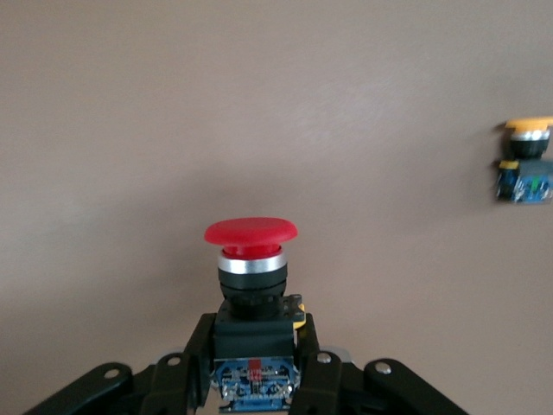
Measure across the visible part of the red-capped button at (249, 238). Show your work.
Actual size: about 3.8 cm
Opposite edges: (208, 241), (296, 235)
Size in the image = sqrt((296 - 208)^2 + (241 - 235)^2) = 88 px
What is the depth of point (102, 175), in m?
0.327
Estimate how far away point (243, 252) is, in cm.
13.6
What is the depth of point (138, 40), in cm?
30.6
